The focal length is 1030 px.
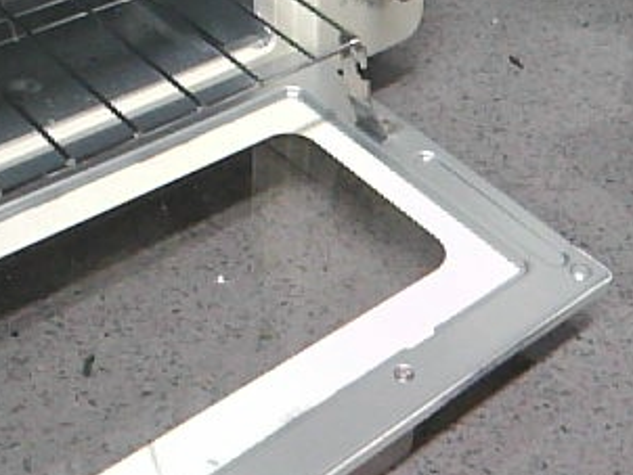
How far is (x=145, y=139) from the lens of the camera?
14.88 inches

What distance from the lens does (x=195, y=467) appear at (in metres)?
0.277

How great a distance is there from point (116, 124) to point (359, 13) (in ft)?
0.354

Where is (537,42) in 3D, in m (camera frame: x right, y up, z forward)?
(0.108, 0.095, 0.503)

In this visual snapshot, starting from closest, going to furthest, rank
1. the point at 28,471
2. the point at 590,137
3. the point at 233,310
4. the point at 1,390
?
the point at 28,471, the point at 1,390, the point at 233,310, the point at 590,137

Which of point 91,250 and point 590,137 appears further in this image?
point 590,137

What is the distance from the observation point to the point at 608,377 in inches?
13.48

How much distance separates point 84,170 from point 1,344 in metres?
0.065

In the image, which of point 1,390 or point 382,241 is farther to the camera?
point 382,241

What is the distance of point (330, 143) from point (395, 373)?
0.110m

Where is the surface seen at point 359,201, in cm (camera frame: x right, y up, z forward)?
(1.7, 1.4, 40.0)

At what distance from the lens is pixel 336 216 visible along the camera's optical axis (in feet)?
1.322

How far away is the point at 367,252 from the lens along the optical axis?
389 millimetres

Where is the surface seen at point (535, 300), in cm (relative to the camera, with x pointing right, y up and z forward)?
(6.9, -2.0, 32.2)

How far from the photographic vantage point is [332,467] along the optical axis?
27.6cm

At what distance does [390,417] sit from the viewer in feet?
0.944

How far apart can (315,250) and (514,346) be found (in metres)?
0.105

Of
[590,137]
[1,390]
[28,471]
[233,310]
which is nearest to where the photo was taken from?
[28,471]

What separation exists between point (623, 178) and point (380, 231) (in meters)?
0.112

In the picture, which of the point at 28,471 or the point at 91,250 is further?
the point at 91,250

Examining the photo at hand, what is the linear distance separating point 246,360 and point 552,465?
0.107 meters

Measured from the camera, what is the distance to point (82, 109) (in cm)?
38.5

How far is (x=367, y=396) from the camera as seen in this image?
0.965ft
